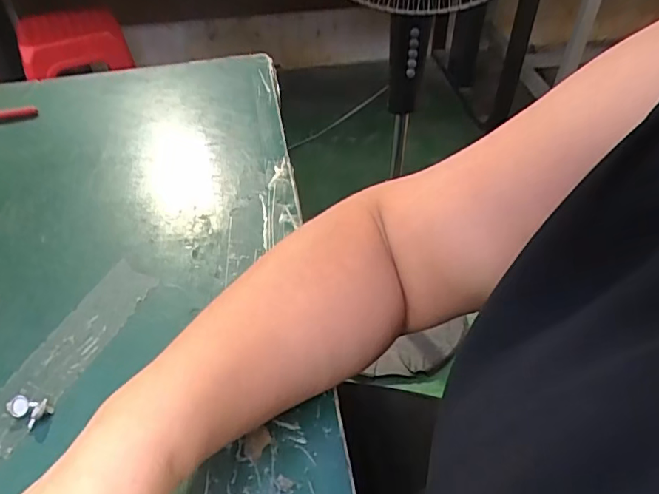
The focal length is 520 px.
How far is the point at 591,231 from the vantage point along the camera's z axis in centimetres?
21.5

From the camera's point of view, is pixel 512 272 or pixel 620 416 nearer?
pixel 620 416

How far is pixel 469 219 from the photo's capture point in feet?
0.90

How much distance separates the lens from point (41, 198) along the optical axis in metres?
0.45

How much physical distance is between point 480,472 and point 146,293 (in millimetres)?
250

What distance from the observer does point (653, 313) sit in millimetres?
190

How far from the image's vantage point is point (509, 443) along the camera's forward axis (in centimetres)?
22.3

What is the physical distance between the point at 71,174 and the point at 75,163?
1.9 centimetres

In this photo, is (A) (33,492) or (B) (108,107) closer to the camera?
(A) (33,492)

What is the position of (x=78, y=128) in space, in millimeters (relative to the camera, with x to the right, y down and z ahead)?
(-267, -127, 536)

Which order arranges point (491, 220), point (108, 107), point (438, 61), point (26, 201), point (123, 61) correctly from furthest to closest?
point (438, 61) > point (123, 61) > point (108, 107) > point (26, 201) > point (491, 220)

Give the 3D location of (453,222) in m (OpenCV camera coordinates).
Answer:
(0.065, -0.013, 0.282)

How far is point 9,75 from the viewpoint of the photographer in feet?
5.09

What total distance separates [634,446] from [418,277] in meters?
0.15

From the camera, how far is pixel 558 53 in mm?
2330

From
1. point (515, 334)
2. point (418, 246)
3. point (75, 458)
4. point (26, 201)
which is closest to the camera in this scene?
point (75, 458)

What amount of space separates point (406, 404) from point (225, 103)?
37.5cm

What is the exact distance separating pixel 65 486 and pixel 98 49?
4.331 feet

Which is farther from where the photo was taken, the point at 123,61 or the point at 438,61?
the point at 438,61

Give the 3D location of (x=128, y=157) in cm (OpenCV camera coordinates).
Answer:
(-19.6, -8.7, 49.4)

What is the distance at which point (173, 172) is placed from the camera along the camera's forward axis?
472 millimetres

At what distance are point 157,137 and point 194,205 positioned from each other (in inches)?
4.59

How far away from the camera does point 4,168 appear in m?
0.48
